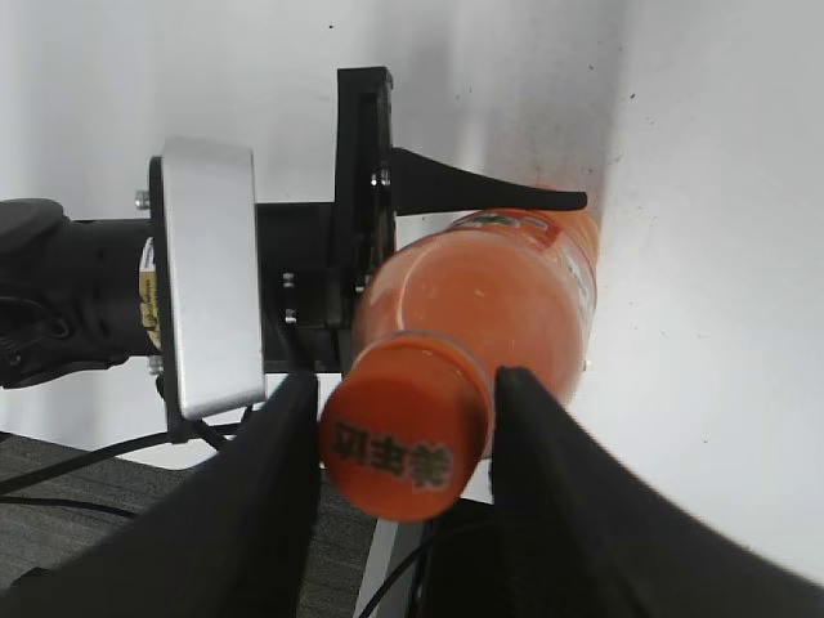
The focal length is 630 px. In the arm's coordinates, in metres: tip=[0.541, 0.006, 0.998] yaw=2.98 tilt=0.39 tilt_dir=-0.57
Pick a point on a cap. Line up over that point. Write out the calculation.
Cap: pixel (406, 444)
Where the gripper would land: (408, 418)
Error right in the picture ≈ 0.005 m
Error up in the picture ≈ 0.003 m
Picture right, in the arm's axes = (cos(yaw), sin(yaw)) = (cos(2.98), sin(2.98)) = (-0.987, 0.161)
Picture up, in the arm's axes = (-sin(yaw), cos(yaw)) = (-0.161, -0.987)
Move = error right × picture right + error up × picture up = 0.005 × (-0.987, 0.161) + 0.003 × (-0.161, -0.987) = (-0.005, -0.002) m
Goal = tip + move = (0.541, 0.006) + (-0.005, -0.002) = (0.536, 0.004) m
Length of the move = √((-0.005)² + (-0.002)²) = 0.005 m
Lined up before the move (within 0.02 m)? 0.005 < 0.02, so yes
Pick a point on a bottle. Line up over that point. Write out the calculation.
Bottle: pixel (502, 285)
Where the gripper would land: (408, 418)
Error right in the picture ≈ 0.010 m
Error up in the picture ≈ 0.019 m
Picture right, in the arm's axes = (cos(yaw), sin(yaw)) = (cos(2.98), sin(2.98)) = (-0.987, 0.161)
Picture up, in the arm's axes = (-sin(yaw), cos(yaw)) = (-0.161, -0.987)
Move = error right × picture right + error up × picture up = 0.010 × (-0.987, 0.161) + 0.019 × (-0.161, -0.987) = (-0.013, -0.017) m
Goal = tip + move = (0.541, 0.006) + (-0.013, -0.017) = (0.528, -0.011) m
Length of the move = √((-0.013)² + (-0.017)²) = 0.021 m
Lined up before the move (within 0.02 m)? 0.021 ≥ 0.02, so no
